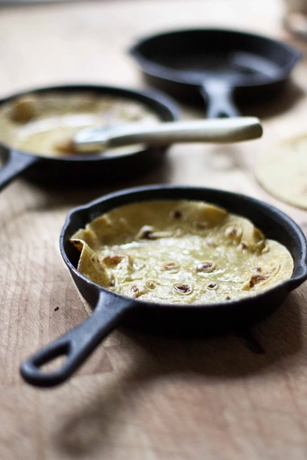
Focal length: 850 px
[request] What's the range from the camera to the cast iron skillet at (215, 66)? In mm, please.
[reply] Its depth is about 974 millimeters.
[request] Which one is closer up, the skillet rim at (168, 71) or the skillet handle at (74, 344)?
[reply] The skillet handle, it seems.
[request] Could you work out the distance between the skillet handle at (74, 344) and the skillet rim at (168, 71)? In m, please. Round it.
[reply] Just about 0.52 meters.
